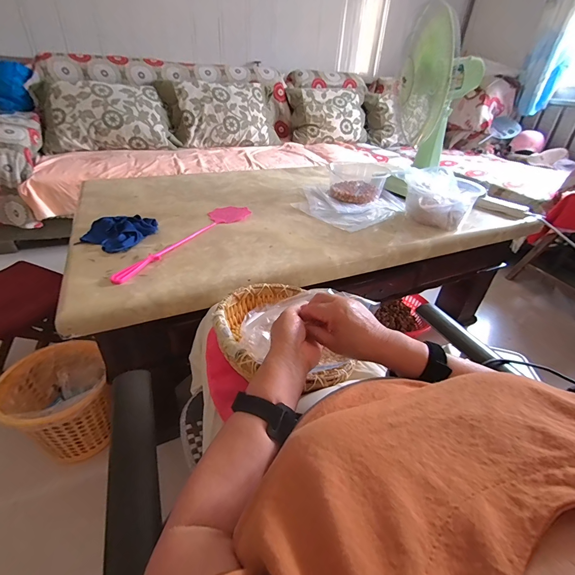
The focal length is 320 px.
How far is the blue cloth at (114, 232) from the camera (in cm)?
81.2
